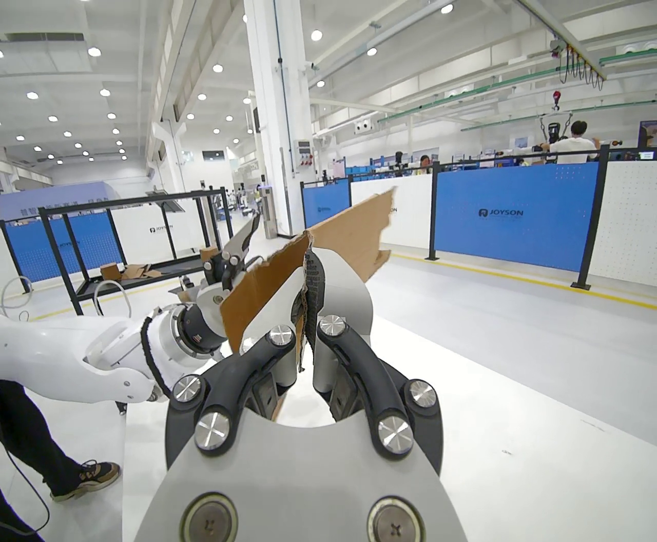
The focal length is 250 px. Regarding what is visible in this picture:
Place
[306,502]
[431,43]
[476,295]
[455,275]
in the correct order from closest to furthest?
[306,502], [476,295], [455,275], [431,43]

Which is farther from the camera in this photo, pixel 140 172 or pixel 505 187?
pixel 140 172

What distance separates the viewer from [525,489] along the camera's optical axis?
255 mm

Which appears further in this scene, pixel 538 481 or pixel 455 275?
pixel 455 275

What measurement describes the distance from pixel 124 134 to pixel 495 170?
6566 millimetres

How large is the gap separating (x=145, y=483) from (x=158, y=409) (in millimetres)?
138

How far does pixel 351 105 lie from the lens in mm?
4772

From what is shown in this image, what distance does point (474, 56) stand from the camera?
3774 millimetres

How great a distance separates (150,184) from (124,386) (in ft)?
19.836

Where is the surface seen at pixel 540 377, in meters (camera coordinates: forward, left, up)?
(1.164, -1.170, -0.605)

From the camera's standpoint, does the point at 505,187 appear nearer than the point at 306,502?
No

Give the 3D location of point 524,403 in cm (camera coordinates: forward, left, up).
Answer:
(36.6, -34.1, -23.2)

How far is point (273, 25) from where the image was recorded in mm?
2394

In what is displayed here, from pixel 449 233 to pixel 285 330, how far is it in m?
3.155

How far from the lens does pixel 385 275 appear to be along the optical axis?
8.992 ft

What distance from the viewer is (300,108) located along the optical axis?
2.836 metres

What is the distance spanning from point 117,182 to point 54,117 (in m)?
1.500

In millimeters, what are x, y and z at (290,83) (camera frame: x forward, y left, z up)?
(2696, 249, 1948)

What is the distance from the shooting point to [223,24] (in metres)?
2.933

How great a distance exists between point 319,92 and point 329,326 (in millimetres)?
5965

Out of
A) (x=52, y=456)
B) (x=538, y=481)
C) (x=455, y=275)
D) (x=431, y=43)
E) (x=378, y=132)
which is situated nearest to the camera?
(x=538, y=481)

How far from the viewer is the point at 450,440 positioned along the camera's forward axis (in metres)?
0.330

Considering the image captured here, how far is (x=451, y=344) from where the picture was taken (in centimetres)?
152.5
